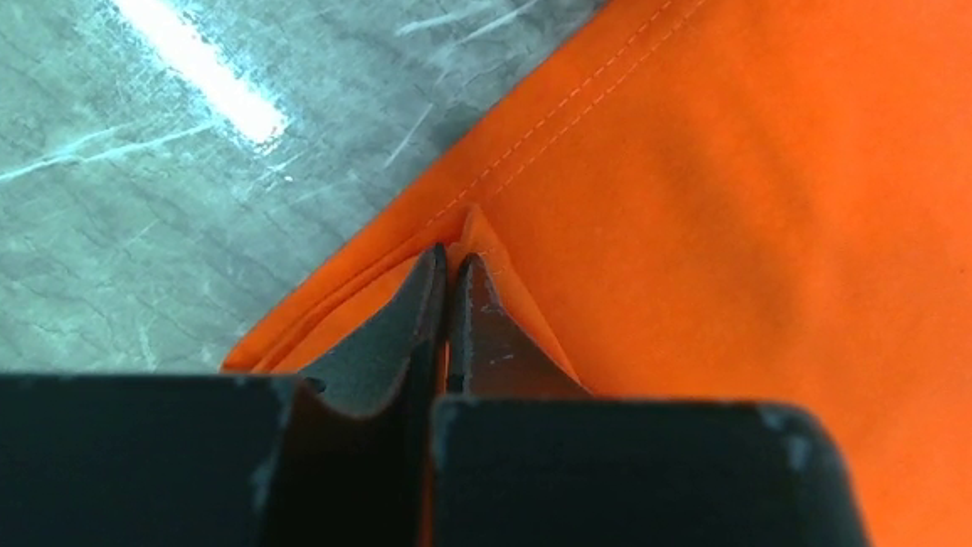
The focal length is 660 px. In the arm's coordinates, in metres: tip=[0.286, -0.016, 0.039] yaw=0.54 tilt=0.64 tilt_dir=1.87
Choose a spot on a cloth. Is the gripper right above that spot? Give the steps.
Cloth: pixel (749, 192)
Where the gripper would land: (444, 228)
Gap right in the picture ≈ 0.085 m
Gap up in the picture ≈ 0.008 m
Picture right, in the arm's axes = (cos(yaw), sin(yaw)) = (cos(0.54), sin(0.54)) = (0.858, 0.514)
Picture up, in the arm's axes = (-sin(yaw), cos(yaw)) = (-0.514, 0.858)
Move = gap right × picture right + gap up × picture up = 0.085 × (0.858, 0.514) + 0.008 × (-0.514, 0.858) = (0.069, 0.051) m
Goal = tip + move = (0.286, -0.016) + (0.069, 0.051) = (0.355, 0.035) m
Distance to move = √(0.069² + 0.051²) = 0.086 m
Lined up (within 0.02 m)? 0.086 ≥ 0.02, so no
